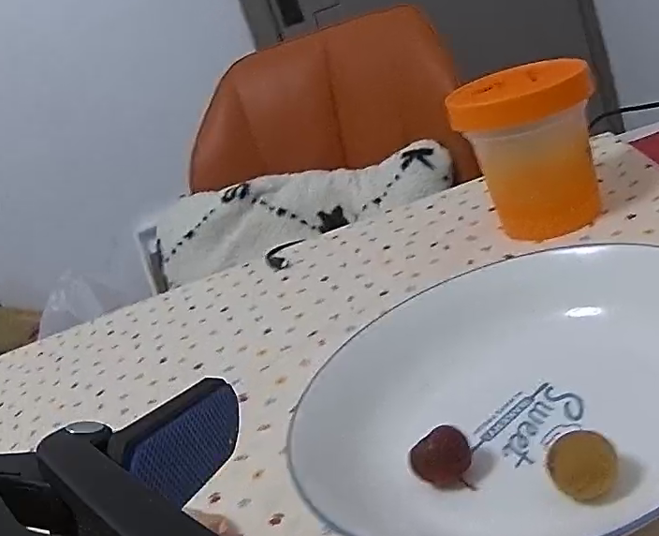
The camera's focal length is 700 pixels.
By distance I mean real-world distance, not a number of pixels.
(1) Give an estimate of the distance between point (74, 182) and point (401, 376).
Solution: About 5.6 feet
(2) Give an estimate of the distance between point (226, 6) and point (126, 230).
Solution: About 2.2 feet
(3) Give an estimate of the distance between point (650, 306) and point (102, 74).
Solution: About 5.6 feet
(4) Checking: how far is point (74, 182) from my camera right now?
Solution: About 6.0 feet
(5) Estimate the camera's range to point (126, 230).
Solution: About 6.2 feet
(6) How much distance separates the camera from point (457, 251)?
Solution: About 1.6 feet
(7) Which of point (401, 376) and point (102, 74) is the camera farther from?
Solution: Point (102, 74)
